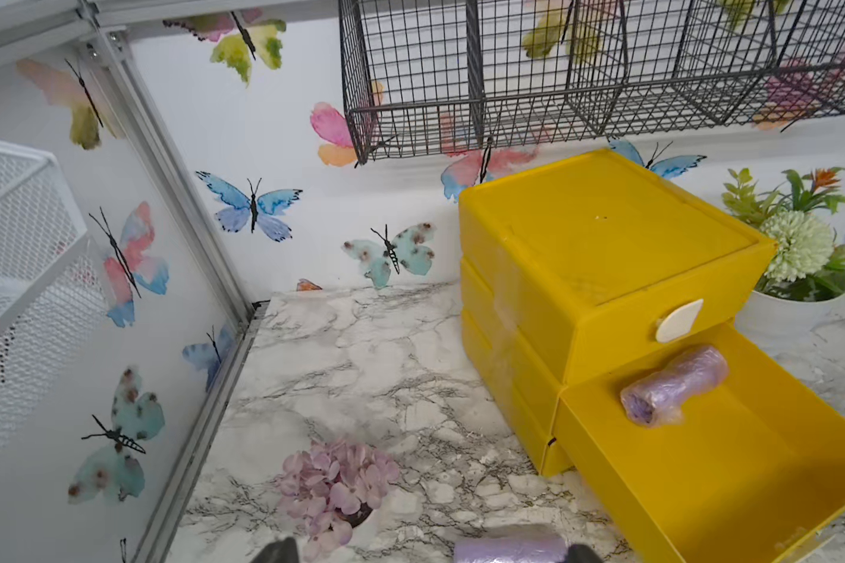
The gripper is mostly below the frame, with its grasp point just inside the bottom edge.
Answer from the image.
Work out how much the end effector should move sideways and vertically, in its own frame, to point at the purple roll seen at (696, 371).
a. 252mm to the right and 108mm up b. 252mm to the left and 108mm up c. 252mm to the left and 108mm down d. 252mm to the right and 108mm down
d
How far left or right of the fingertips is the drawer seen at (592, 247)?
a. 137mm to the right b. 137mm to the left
a
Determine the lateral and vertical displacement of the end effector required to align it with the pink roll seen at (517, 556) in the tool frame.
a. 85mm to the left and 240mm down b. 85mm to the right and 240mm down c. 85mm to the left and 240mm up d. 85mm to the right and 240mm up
b
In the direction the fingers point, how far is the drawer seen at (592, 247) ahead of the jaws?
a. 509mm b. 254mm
b
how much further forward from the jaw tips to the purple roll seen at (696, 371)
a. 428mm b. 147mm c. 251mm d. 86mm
c
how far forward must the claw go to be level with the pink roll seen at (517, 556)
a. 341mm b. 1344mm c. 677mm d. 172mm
d
